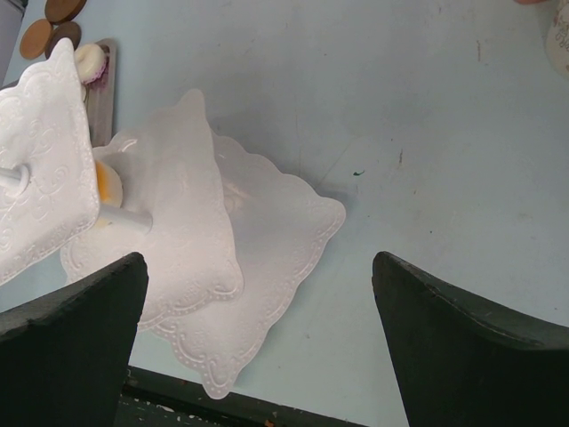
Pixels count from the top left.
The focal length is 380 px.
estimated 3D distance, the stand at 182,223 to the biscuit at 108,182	8.7 centimetres
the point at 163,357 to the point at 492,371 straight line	44.9 centimetres
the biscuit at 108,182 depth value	34.5 centimetres
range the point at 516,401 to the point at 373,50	46.0 centimetres
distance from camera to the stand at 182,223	32.5 centimetres
